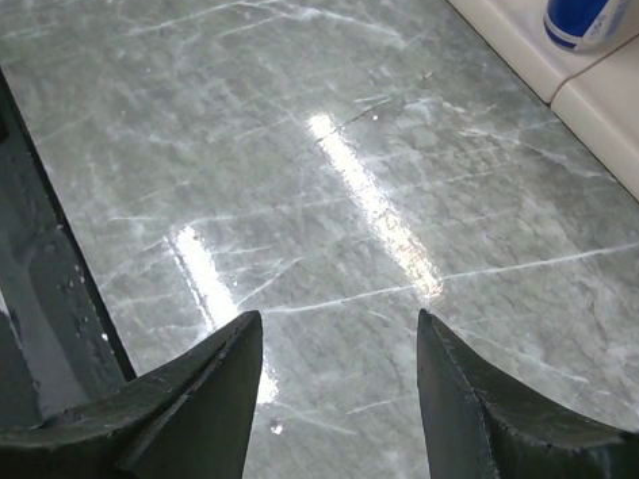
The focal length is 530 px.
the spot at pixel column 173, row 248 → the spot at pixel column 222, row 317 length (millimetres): 70
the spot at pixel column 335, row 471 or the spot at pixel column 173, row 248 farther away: spot at pixel column 173, row 248
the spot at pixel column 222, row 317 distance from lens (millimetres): 395
